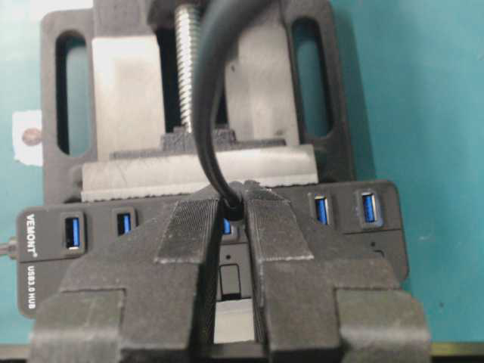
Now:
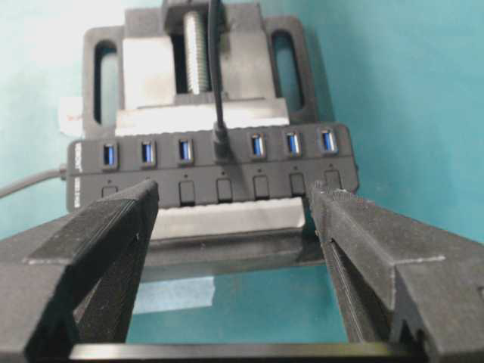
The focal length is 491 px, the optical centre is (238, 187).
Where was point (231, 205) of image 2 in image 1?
[238, 303]
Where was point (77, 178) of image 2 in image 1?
[31, 267]
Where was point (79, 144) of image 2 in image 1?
[31, 215]
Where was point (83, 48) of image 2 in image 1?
[40, 41]
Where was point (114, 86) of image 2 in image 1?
[84, 95]
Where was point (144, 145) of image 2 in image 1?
[121, 216]
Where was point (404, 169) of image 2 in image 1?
[456, 211]
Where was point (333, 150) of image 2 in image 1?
[376, 221]
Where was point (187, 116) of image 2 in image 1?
[180, 172]
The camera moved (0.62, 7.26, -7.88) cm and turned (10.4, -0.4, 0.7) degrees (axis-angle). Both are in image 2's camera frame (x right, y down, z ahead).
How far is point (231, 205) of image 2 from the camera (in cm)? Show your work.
Match in image 1: (238, 303)
Lens distortion: small
Corrected for the turn = (238, 303) rotated by (-10.4, 0.4, -0.7) degrees = (244, 402)
Shift in y = 402 - 205 = 197 px
Pixels from centre = 402 - 187 = 215 px
Depth = (focal length · move down - pixels from centre · move ahead) / shift = (491 · 7.26 - 215 · (-7.88)) / 197 = (3564.66 - (-1694.2)) / 197 = 5258.86 / 197 = 26.7 cm
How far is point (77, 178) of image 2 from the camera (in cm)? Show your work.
Match in image 1: (31, 267)
Lens distortion: small
Corrected for the turn = (31, 267) rotated by (-10.4, 0.4, -0.7) degrees = (27, 365)
Shift in y = 365 - 178 = 187 px
Pixels from centre = 365 - 187 = 178 px
Depth = (focal length · move down - pixels from centre · move ahead) / shift = (491 · 7.26 - 178 · (-7.88)) / 187 = (3564.66 - (-1402.64)) / 187 = 4967.3 / 187 = 26.6 cm
